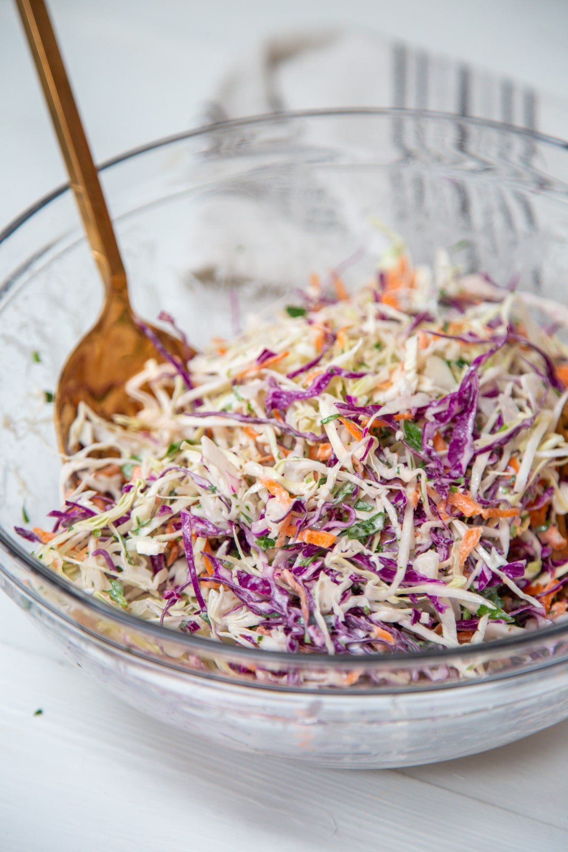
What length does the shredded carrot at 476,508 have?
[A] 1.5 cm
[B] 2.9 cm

B

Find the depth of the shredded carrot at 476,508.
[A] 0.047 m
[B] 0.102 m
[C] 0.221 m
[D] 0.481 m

D

